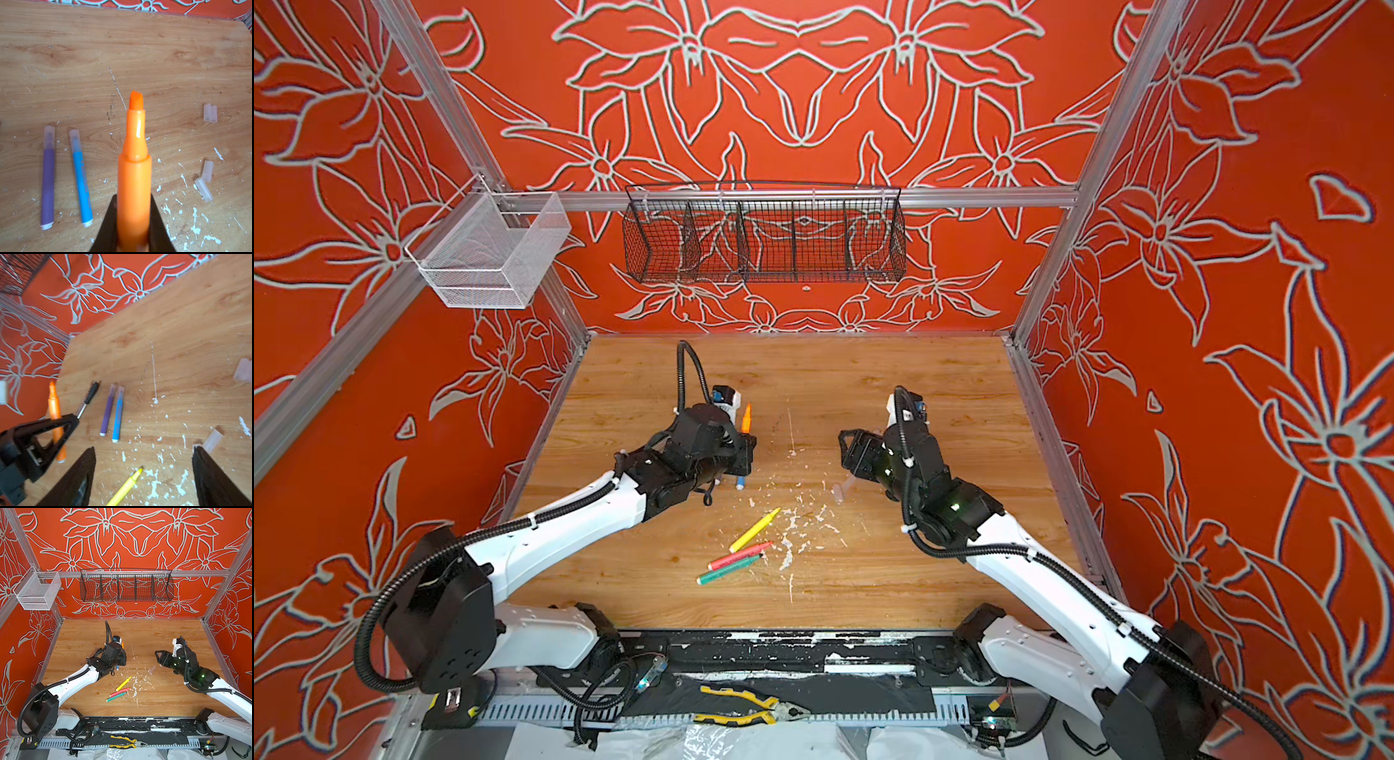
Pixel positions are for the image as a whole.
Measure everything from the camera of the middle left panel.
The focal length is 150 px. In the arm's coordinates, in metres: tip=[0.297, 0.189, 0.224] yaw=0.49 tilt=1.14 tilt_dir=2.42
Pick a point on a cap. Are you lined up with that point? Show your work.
Cap: pixel (213, 439)
Going straight down, the gripper lands at: (223, 460)
Error right in the image ~ -0.007 m
Error up in the image ~ 0.029 m
Image right, in the arm's axes = (cos(yaw), sin(yaw)) = (cos(0.49), sin(0.49)) = (0.882, 0.471)
Image up, in the arm's axes = (-sin(yaw), cos(yaw)) = (-0.471, 0.882)
Move = error right * image right + error up * image up = -0.007 * (0.882, 0.471) + 0.029 * (-0.471, 0.882) = (-0.020, 0.022) m
New position = tip + move = (0.297, 0.189) + (-0.020, 0.022) = (0.277, 0.211) m
Length of the move = sqrt((-0.020)**2 + 0.022**2) = 0.030 m
Lined up (within 0.02 m)? 0.030 >= 0.02, so no
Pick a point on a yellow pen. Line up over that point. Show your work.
Yellow pen: pixel (125, 487)
Going straight down, the gripper lands at: (223, 460)
Error right in the image ~ -0.194 m
Error up in the image ~ -0.039 m
Image right, in the arm's axes = (cos(yaw), sin(yaw)) = (cos(0.49), sin(0.49)) = (0.882, 0.471)
Image up, in the arm's axes = (-sin(yaw), cos(yaw)) = (-0.471, 0.882)
Move = error right * image right + error up * image up = -0.194 * (0.882, 0.471) + (-0.039) * (-0.471, 0.882) = (-0.153, -0.126) m
New position = tip + move = (0.297, 0.189) + (-0.153, -0.126) = (0.144, 0.063) m
Length of the move = sqrt((-0.153)**2 + (-0.126)**2) = 0.198 m
Lined up before the move (within 0.02 m)? 0.198 >= 0.02, so no
